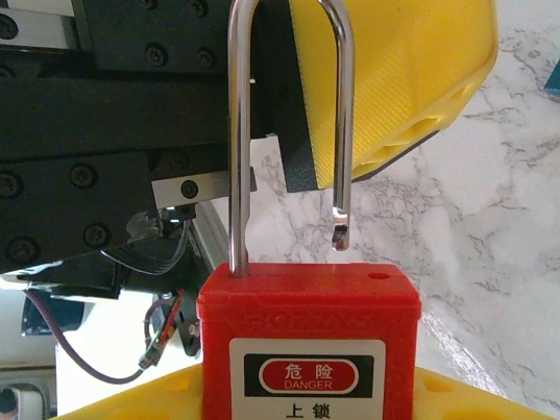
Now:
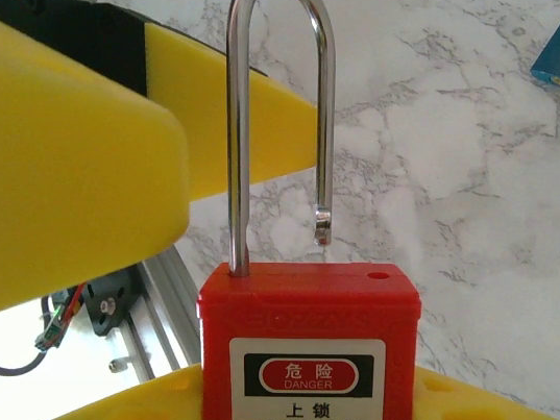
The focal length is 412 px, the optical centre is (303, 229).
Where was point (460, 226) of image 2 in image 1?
[491, 239]
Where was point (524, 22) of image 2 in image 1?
[538, 45]
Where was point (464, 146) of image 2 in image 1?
[491, 164]
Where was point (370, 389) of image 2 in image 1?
moved
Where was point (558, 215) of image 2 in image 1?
out of view
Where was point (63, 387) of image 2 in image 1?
hidden
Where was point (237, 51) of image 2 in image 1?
moved
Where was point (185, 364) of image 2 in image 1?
hidden
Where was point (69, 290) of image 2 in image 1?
[164, 315]
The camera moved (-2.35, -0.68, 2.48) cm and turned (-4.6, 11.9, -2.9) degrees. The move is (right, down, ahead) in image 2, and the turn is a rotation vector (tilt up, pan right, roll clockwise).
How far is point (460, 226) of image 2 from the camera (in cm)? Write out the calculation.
Match in image 1: (491, 239)
Lens distortion: small
Corrected for the turn = (491, 239) rotated by (4.6, -11.9, 2.9) degrees = (395, 213)
Parallax in x = 395 - 460 = -65 px
Pixels from centre = 395 - 303 = 92 px
Depth = (focal length · move right - pixels from centre · move ahead) / parallax = (412 · (-2.35) - 92 · 2.48) / (-65) = (-968.2 - 228.16) / (-65) = -1196.36 / (-65) = 18.4 cm
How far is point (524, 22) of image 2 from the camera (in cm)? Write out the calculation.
Match in image 1: (538, 45)
Lens distortion: small
Corrected for the turn = (538, 45) rotated by (4.6, -11.9, 2.9) degrees = (450, 33)
Parallax in x = 450 - 524 = -74 px
Pixels from centre = 450 - 303 = 147 px
Depth = (focal length · move right - pixels from centre · move ahead) / parallax = (412 · (-2.35) - 147 · 2.48) / (-74) = (-968.2 - 364.56) / (-74) = -1332.76 / (-74) = 18.0 cm
